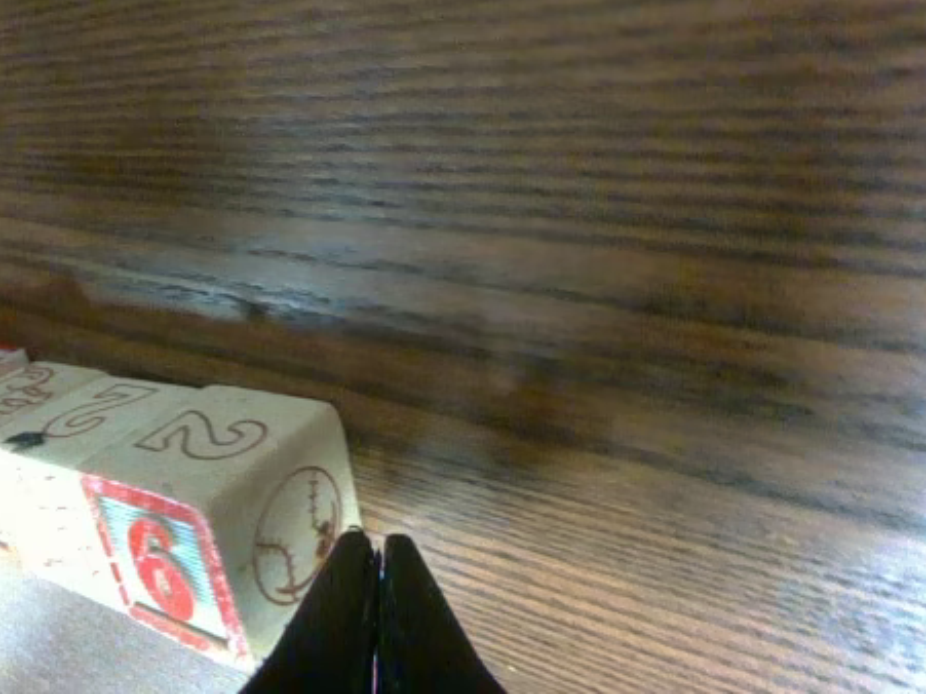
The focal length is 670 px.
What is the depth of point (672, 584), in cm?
8.8
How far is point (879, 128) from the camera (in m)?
0.06
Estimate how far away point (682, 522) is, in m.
0.08
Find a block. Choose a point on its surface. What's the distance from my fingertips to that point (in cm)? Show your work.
Where the fingertips would meet: pixel (370, 567), depth ≈ 9.5 cm
Block: pixel (220, 489), depth ≈ 9.1 cm
Forward = object depth − fingertip depth = 9.1 − 9.5 = -0.4 cm
Right of the fingertips ≈ -2.0 cm
Down from the fingertips ≈ -1.2 cm
Straight-line distance = √(forward² + right² + down²) = √((-0.4)² + (-2.0)² + (-1.2)²) = 2.4 cm
